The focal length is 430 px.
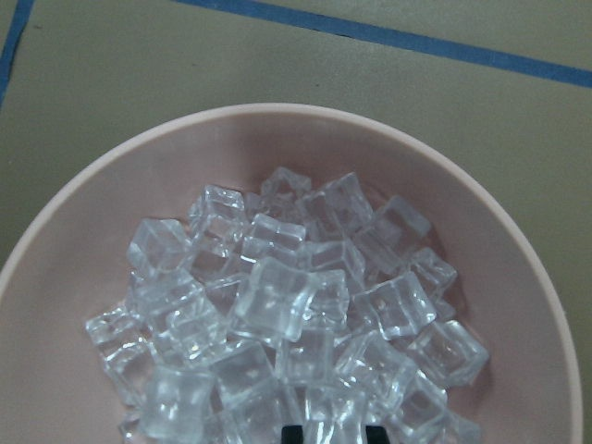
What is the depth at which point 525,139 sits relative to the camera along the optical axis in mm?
244

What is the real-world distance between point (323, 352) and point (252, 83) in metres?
0.158

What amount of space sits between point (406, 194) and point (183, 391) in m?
0.123

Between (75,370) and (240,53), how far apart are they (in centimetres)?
18.8

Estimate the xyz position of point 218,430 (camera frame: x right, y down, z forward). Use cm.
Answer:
(-3.2, 8.5, 17.2)

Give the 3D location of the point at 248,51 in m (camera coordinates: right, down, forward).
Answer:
(-0.029, -0.100, 0.252)

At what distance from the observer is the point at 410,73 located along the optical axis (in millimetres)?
249

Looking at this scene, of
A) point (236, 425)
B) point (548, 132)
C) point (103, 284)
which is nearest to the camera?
point (236, 425)

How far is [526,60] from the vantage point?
0.814 ft

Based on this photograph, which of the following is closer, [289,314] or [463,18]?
[289,314]

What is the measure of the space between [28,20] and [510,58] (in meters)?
0.287

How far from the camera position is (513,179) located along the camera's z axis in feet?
0.796

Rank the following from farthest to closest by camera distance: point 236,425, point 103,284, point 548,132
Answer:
point 548,132 → point 103,284 → point 236,425

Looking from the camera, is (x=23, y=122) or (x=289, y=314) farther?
(x=23, y=122)

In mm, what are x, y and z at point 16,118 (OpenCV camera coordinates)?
(-166, -60, 252)

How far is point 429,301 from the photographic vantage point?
181 mm

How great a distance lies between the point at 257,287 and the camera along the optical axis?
0.590 feet

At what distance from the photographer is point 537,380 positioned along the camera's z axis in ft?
0.494

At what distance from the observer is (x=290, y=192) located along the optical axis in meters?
0.195

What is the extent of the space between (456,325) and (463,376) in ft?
0.069

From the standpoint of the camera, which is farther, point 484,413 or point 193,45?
point 193,45

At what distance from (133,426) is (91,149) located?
0.153m

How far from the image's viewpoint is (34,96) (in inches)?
9.94
